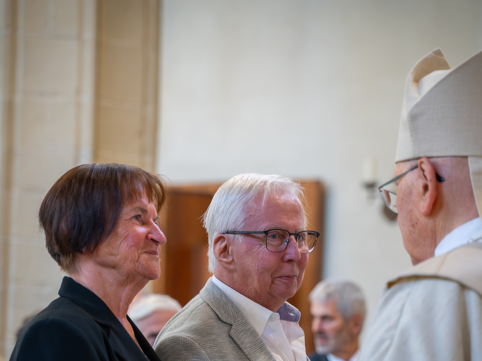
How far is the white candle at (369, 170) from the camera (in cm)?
753.5
